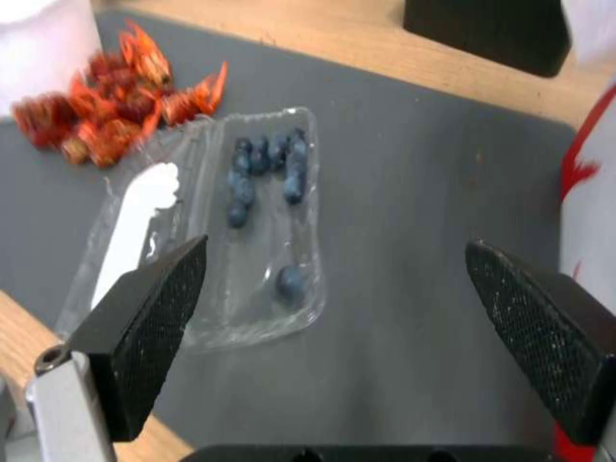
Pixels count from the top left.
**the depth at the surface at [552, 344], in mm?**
79

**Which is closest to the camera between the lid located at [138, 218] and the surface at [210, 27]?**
lid located at [138, 218]

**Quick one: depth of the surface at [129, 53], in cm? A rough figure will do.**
43

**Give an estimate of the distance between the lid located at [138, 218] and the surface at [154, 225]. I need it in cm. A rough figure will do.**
2

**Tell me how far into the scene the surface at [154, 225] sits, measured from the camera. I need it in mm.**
259

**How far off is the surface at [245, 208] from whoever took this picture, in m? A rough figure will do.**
0.30

